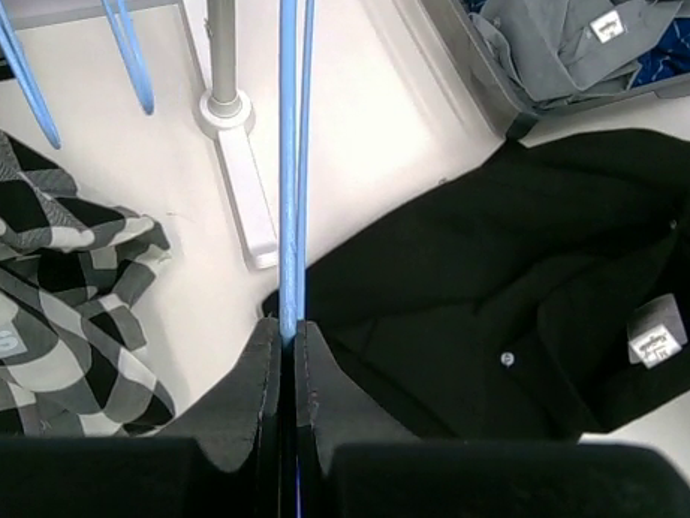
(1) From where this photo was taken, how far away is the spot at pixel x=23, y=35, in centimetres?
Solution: 63.3 cm.
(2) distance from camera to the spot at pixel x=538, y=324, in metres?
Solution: 0.549 m.
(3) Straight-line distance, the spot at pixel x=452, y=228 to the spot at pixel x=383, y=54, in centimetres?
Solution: 26.4 cm.
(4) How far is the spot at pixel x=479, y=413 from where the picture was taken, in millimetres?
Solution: 539 mm.
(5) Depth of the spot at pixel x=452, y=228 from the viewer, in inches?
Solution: 22.8 in.
